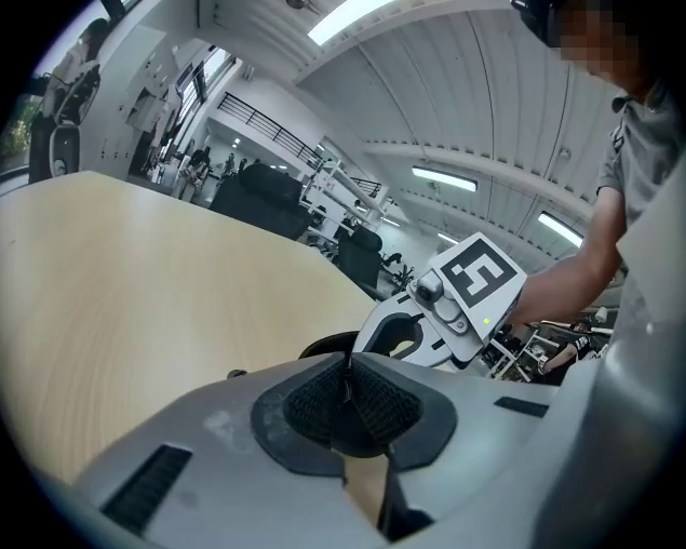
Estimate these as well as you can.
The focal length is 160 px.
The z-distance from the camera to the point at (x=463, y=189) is 2508 millimetres.
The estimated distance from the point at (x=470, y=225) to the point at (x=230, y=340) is 4835 millimetres.
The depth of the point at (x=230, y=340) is 157 millimetres.
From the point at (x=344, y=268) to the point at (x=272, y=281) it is 846 millimetres.
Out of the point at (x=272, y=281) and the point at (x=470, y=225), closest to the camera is the point at (x=272, y=281).
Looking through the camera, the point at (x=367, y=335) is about 183 millimetres away.
